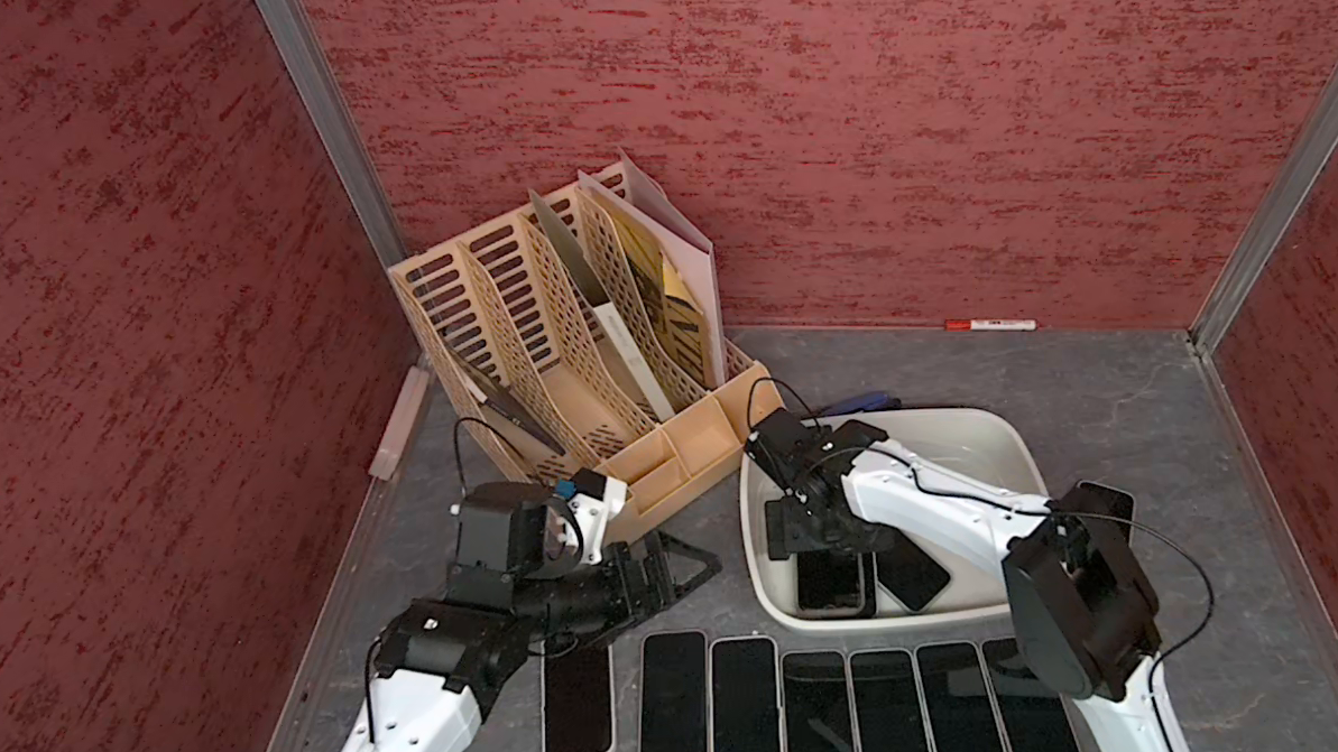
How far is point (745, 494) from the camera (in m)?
0.96
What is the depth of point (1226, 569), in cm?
99.9
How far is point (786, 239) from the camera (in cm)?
114.7
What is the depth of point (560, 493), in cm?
71.9
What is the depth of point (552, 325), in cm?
111.3
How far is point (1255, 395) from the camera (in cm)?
117.4
